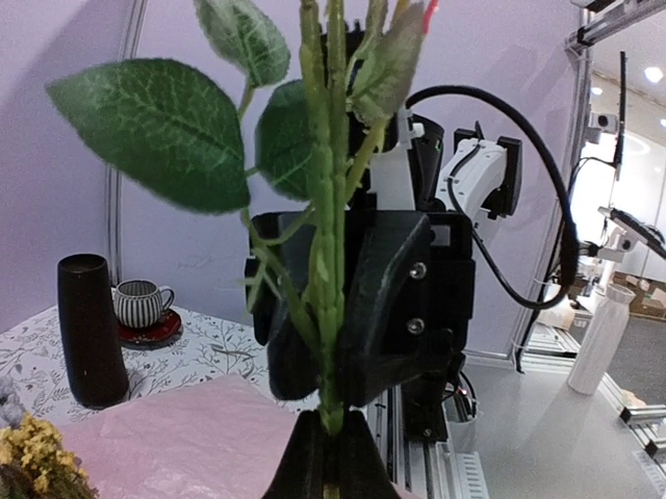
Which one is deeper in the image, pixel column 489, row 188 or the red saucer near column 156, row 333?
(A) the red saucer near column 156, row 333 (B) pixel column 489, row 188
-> (A) the red saucer near column 156, row 333
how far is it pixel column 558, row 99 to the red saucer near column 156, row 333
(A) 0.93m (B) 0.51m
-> (A) 0.93m
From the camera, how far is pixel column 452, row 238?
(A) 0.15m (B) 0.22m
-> (A) 0.15m
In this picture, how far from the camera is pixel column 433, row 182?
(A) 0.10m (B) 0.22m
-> (B) 0.22m
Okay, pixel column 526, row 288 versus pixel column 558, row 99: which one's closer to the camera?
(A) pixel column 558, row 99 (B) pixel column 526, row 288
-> (A) pixel column 558, row 99
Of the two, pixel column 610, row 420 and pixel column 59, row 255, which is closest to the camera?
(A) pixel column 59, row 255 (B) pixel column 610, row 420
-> (B) pixel column 610, row 420
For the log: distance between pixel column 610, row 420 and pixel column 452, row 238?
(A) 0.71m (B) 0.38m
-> (A) 0.71m
